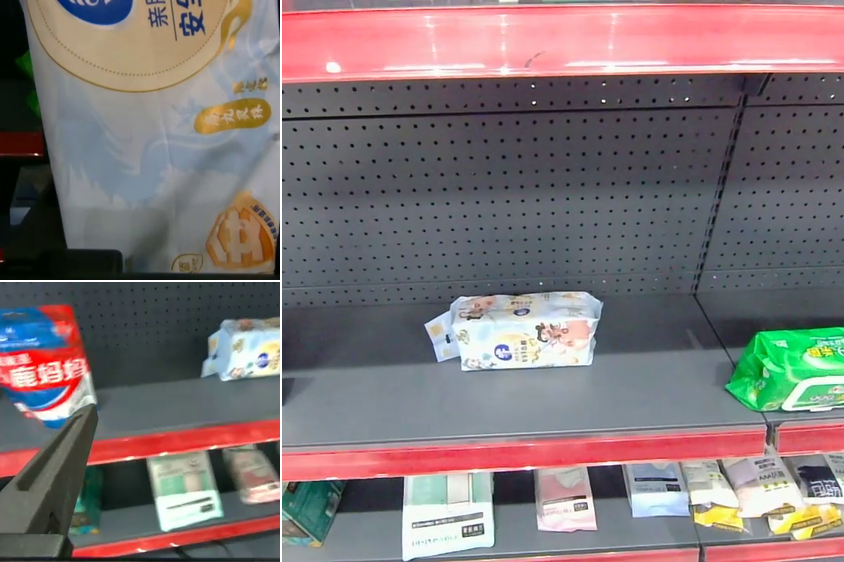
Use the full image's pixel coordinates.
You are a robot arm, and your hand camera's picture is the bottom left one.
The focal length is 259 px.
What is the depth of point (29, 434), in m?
0.42
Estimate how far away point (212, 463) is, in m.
0.86
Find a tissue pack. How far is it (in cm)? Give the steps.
Position in the image: (271, 346)
Endpoints: (266, 318), (270, 376)
Apparent size = √((270 - 266)² + (376 - 318)²) = 58 px
Physical size ≈ 10.9 cm
Depth = focal length · physical size / apparent size = 259 · 10.9 / 58 = 48.7 cm
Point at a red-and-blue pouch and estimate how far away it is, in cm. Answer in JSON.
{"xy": [31, 364], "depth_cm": 35.8}
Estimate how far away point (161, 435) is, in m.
0.41
